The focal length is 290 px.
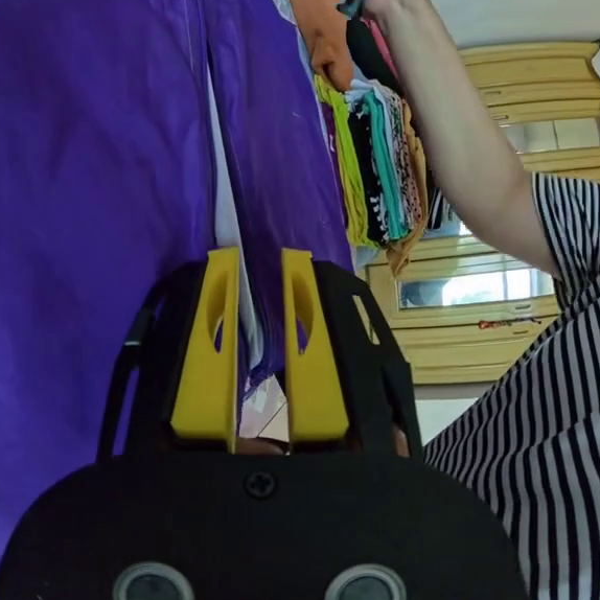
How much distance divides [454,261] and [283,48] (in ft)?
5.340

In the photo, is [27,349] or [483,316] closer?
[27,349]

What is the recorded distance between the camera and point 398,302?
1.852 metres

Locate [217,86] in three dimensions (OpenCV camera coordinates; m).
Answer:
(-0.068, -0.186, 0.204)

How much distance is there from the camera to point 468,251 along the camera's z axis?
1596mm

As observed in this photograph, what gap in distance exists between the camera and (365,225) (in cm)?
63.4

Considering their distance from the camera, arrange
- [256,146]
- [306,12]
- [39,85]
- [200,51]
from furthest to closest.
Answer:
[306,12], [256,146], [200,51], [39,85]

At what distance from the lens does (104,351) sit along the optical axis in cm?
11.7

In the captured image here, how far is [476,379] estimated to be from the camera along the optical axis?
5.959ft

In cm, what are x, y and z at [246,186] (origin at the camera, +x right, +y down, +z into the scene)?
(-4.7, -10.1, 24.5)

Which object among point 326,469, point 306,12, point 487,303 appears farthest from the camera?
point 487,303

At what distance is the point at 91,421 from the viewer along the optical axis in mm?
106

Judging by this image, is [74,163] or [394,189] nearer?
[74,163]

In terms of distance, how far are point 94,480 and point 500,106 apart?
203.7 centimetres

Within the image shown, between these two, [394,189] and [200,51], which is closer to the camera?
[200,51]

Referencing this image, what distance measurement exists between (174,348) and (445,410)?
2.169 metres

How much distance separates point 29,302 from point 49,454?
0.065 metres

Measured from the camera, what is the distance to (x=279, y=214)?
0.306 m

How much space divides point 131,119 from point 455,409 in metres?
2.205

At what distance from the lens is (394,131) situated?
0.579 metres

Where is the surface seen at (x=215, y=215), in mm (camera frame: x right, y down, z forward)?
(-61, -61, 200)

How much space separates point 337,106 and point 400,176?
21.7cm

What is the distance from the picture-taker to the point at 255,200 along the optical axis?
0.855 feet
